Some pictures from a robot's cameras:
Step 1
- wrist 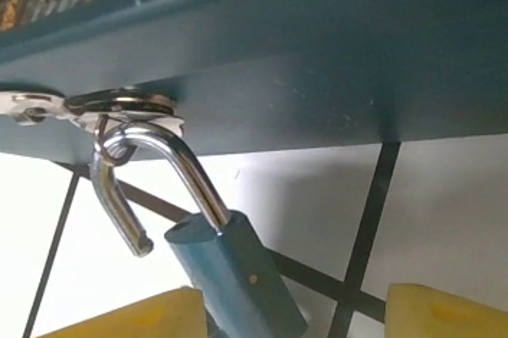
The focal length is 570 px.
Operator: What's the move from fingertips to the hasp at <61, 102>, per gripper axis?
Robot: The hasp at <61, 102> is 0.033m left, 0.038m up and 0.003m forward.
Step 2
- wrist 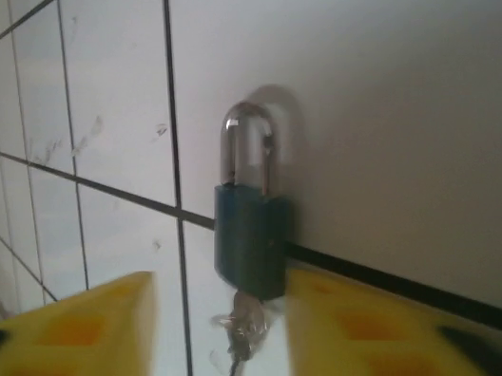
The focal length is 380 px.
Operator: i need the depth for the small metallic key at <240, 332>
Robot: 0.112m from the camera.
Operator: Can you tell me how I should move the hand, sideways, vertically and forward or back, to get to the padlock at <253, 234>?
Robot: About 0.008m right, 0.013m up and 0.006m forward.
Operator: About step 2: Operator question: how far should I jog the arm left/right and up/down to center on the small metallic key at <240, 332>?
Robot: Translate 0.006m right and 0.026m down.
